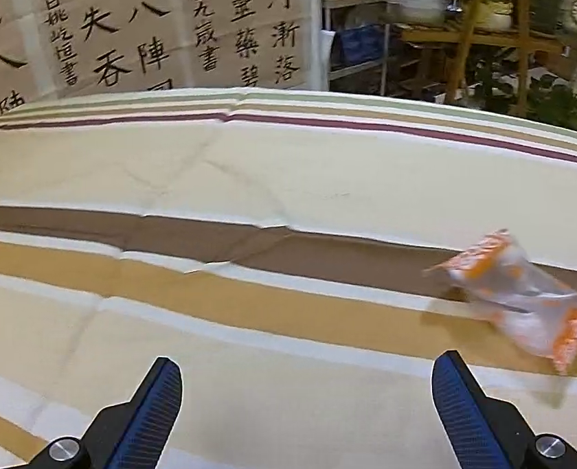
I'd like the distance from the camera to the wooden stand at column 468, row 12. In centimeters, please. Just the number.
94.2
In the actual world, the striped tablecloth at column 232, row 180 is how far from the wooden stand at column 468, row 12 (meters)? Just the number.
1.027
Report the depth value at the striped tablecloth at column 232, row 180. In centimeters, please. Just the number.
25.5
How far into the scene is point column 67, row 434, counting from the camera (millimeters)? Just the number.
136
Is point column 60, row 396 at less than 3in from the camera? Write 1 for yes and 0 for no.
0
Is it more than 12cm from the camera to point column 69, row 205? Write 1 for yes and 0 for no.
1
